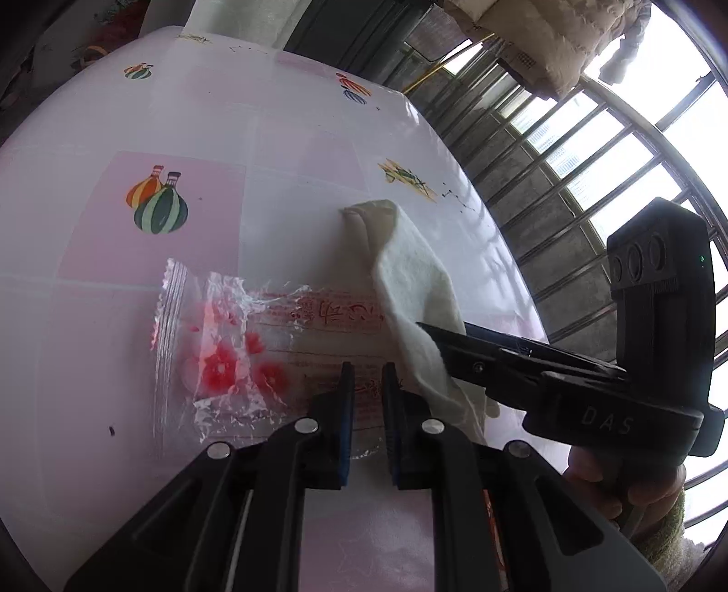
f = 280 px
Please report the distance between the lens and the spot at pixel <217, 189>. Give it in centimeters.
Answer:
13.5 cm
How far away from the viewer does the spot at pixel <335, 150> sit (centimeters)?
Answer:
21.9 cm
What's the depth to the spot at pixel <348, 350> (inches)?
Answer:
5.2 in
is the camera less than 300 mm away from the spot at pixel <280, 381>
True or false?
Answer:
True
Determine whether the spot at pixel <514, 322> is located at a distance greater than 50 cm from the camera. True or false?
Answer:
False
